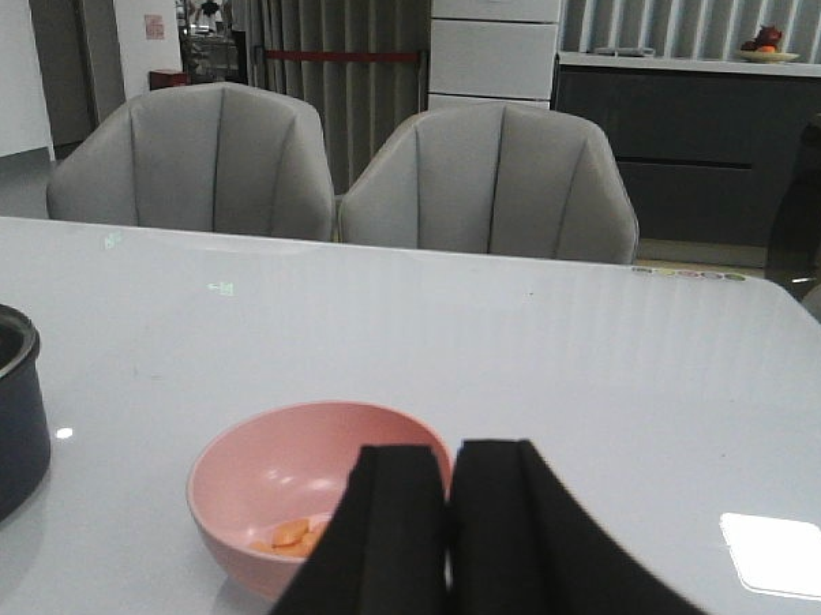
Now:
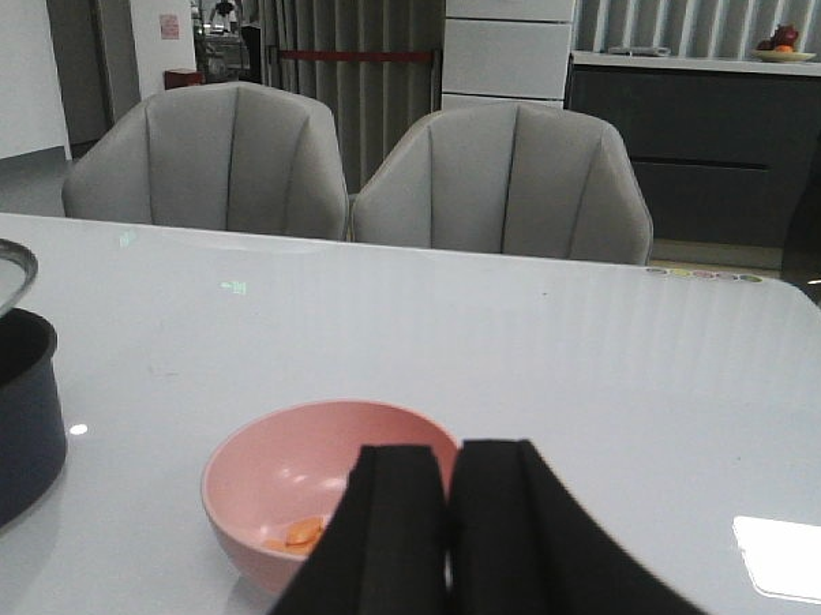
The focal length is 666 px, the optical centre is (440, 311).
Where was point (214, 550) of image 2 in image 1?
[200, 552]
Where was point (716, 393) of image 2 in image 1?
[701, 391]
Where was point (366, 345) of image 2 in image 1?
[353, 346]
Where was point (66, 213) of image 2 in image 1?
[49, 215]
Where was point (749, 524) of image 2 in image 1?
[737, 521]
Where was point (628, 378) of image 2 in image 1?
[614, 377]
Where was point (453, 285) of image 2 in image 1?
[440, 285]
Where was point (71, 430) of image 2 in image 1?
[56, 434]
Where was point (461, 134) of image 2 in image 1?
[448, 134]
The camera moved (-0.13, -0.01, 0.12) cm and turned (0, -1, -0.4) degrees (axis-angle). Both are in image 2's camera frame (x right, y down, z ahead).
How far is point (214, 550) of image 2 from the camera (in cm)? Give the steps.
Same point in image 1: (200, 552)
Lens distortion: small
With the camera's turn undone = (200, 552) rotated by (0, 1, 0.4) degrees = (211, 549)
Parallax in x = 211 - 214 = -3 px, too small to triangulate
Estimated depth ≈ 37.6 cm
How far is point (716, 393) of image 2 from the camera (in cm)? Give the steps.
Same point in image 1: (701, 391)
Lens distortion: small
With the camera's turn undone = (701, 391) rotated by (0, 1, 0.4) degrees = (714, 393)
Parallax in x = 714 - 716 = -2 px, too small to triangulate
Estimated depth ≈ 56.9 cm
